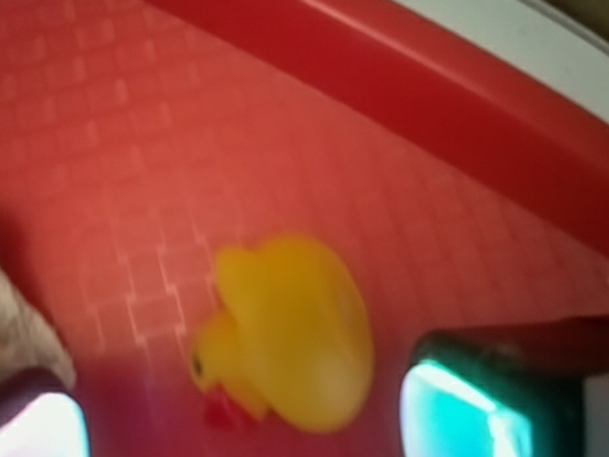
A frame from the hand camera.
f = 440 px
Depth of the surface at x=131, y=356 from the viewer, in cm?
8 centimeters
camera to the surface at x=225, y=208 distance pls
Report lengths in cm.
9 centimeters
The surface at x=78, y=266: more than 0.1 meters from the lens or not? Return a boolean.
false
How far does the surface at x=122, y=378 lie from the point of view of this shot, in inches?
3 inches
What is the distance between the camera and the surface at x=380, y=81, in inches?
4 inches
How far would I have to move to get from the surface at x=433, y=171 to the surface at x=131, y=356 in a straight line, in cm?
8 centimeters
